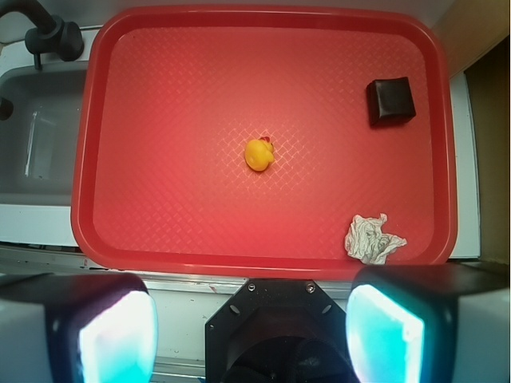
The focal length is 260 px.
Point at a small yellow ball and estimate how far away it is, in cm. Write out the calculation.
Location: (259, 154)
Edge pixels: (256, 139), (263, 170)
Size in pixels = √((263 - 256)² + (170 - 139)²) = 32 px
True size ≈ 3.4 cm
Distance from the camera = focal length × true size / size in pixels = 260 × 3.4 / 32 = 27.6 cm
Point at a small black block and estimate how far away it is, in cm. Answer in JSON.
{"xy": [390, 100], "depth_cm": 27.8}
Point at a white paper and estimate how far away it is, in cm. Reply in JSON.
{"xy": [372, 238], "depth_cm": 26.0}
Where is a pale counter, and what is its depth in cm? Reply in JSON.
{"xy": [183, 307], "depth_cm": 28.8}
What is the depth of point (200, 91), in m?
0.302
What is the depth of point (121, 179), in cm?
29.3
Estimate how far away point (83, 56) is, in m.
0.326
